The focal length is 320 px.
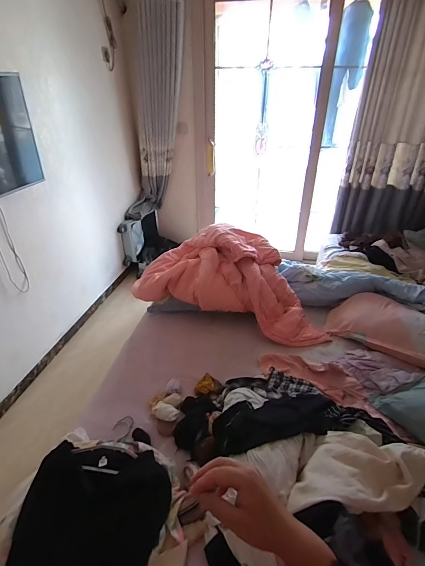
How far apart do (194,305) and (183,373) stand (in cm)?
34.1

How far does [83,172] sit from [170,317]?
1256 millimetres

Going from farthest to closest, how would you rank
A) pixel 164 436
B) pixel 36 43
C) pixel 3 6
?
pixel 36 43, pixel 3 6, pixel 164 436

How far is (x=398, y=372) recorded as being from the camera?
1367 millimetres

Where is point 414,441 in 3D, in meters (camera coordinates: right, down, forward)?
(0.709, 0.556, 1.114)

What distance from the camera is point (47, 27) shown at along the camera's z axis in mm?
1739

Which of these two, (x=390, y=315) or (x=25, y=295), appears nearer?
(x=390, y=315)

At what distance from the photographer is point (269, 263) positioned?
174.0 centimetres

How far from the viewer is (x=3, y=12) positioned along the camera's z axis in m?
1.506

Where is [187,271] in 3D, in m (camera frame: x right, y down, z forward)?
(-0.130, -0.057, 1.631)

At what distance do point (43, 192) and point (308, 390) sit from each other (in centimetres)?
177.1

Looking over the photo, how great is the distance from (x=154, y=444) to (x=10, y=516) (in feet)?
1.445

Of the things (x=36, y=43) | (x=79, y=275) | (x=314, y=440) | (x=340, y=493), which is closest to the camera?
(x=340, y=493)

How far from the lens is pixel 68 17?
1.904 m

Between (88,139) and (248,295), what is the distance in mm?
1611

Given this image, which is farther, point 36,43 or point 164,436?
point 36,43

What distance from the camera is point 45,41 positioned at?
5.700ft

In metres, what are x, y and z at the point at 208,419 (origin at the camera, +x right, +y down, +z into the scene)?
(-0.015, 0.488, 1.135)

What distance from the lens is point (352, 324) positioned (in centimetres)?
158.4

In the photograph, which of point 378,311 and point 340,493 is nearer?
point 340,493

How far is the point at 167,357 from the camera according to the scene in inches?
62.57

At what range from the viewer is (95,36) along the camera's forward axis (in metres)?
2.192

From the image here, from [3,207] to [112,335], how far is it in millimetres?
1036
